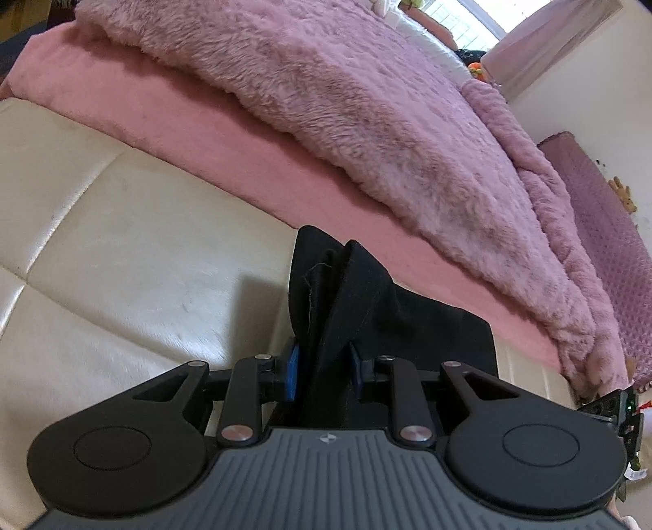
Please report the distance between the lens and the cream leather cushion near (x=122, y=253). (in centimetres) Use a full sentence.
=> From the look of it, the cream leather cushion near (x=122, y=253) is 19.1 centimeters from the camera.
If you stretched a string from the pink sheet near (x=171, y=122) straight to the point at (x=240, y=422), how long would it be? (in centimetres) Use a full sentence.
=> The pink sheet near (x=171, y=122) and the point at (x=240, y=422) sit about 29.5 centimeters from each other.
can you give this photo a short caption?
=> gripper with black cloth beside a cozy bed
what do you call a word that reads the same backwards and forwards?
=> it's called a palindrome, like 'level'.
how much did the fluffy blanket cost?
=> i can't tell what it cost from a photo.
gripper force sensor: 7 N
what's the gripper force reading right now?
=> the gripper force sensor reads 7 N.
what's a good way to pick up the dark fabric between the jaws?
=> pinch a thick fold of it firmly and lift slowly so it doesn't slip or snag.
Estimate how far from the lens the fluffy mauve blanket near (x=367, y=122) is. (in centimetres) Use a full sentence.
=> From the look of it, the fluffy mauve blanket near (x=367, y=122) is 30.0 centimeters from the camera.
